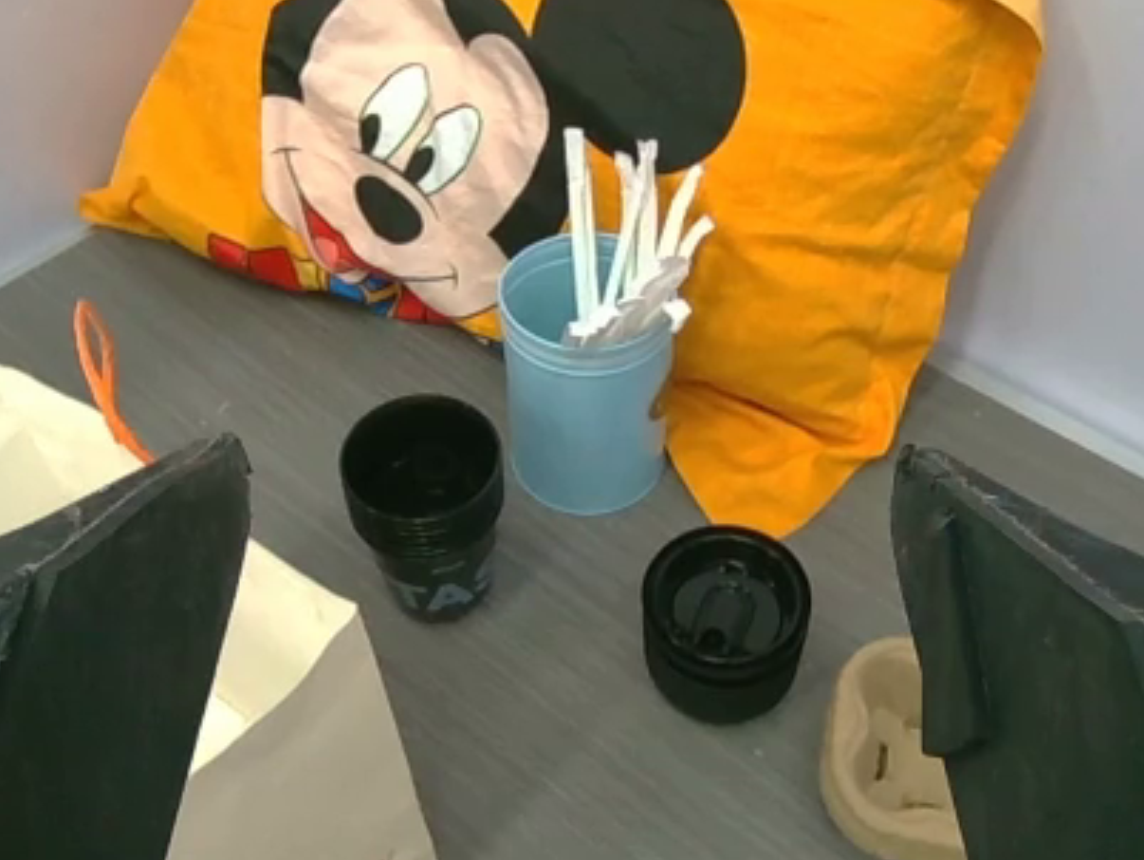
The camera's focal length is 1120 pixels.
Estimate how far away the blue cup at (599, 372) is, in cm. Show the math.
Real size ~ 9.8 cm
Edges: (508, 380), (669, 367)
Size in pixels = sqrt((669 - 508)**2 + (380 - 367)**2) = 162 px
Distance from the camera = focal length * real size / size in pixels = 1120 * 9.8 / 162 = 67.8 cm
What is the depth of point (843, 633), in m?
0.674
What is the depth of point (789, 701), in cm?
64.2
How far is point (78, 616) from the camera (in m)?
0.100
